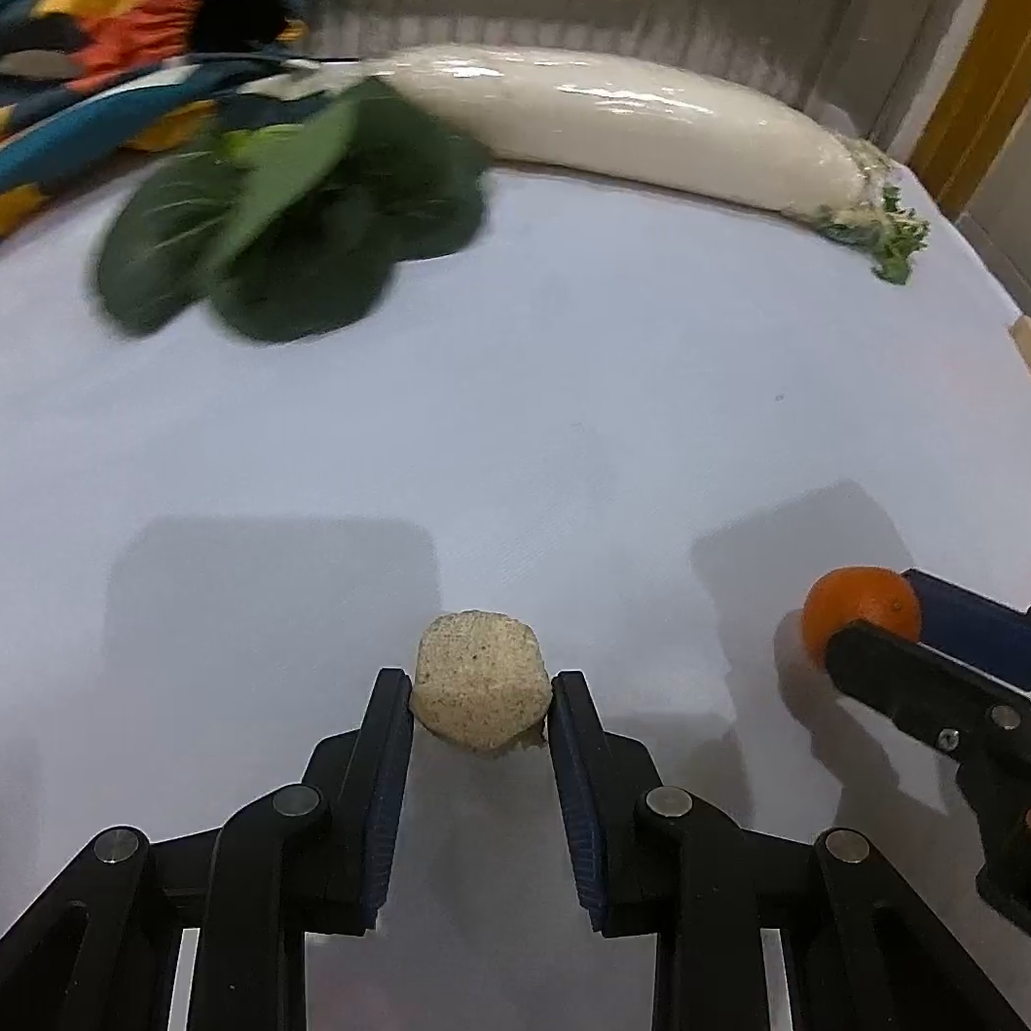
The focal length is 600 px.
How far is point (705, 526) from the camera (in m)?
0.18
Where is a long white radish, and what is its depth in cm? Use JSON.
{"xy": [639, 122], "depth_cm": 22.6}
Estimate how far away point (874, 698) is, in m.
0.11
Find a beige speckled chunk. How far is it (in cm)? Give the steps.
Location: (482, 690)
Edges: (412, 677), (552, 688)
Apparent size = sqrt((552 - 412)^2 + (688 - 677)^2) = 140 px
Real size ≈ 2.7 cm
Depth = focal length * real size / apparent size = 600 * 2.7 / 140 = 11.6 cm
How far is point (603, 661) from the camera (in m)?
0.16
